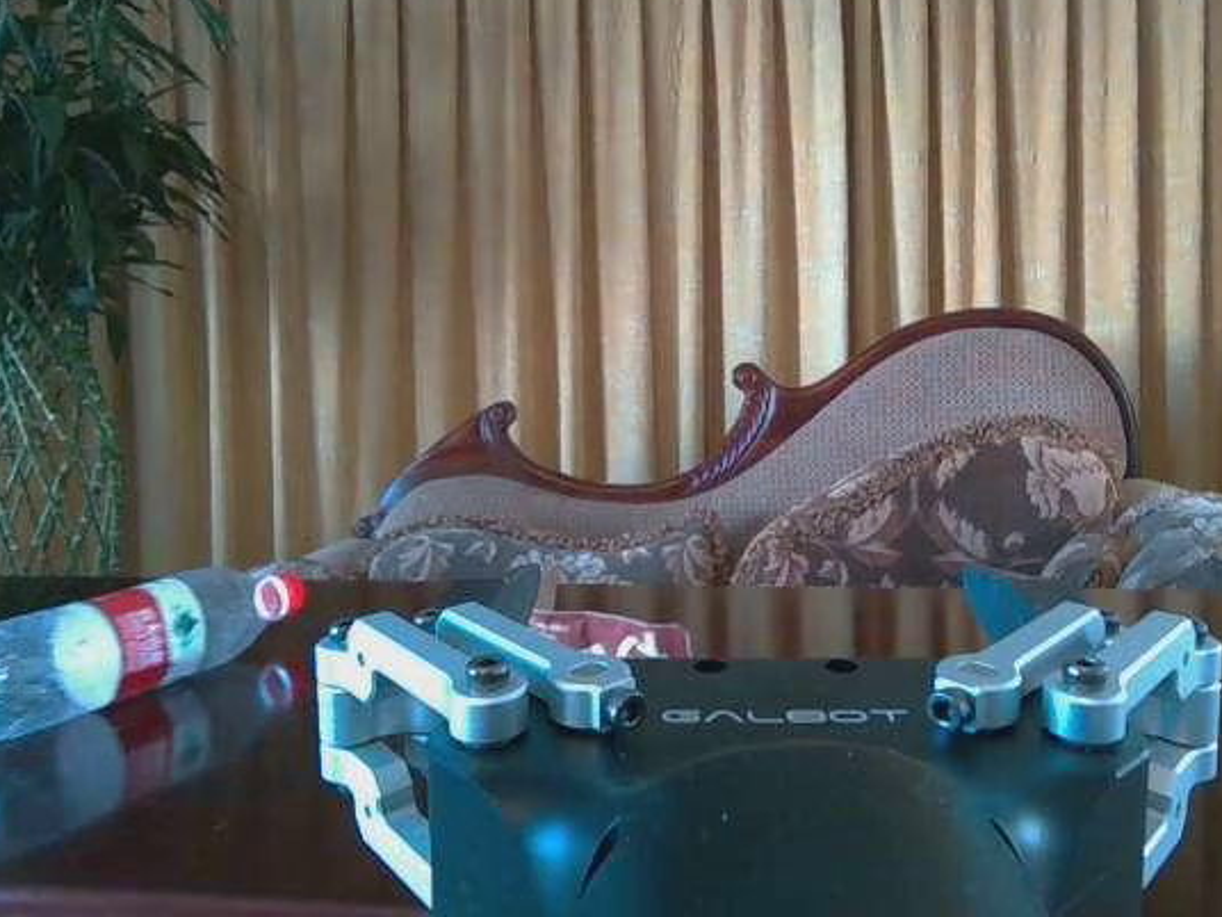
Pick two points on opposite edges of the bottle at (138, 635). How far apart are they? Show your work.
Physical size ≈ 6.2 cm
Edge pixels: (125, 589), (154, 687)
Apparent size = √((154 - 125)² + (687 - 589)²) = 102 px
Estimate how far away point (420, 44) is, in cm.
254.1
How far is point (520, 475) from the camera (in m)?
1.990
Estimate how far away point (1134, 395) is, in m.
2.370
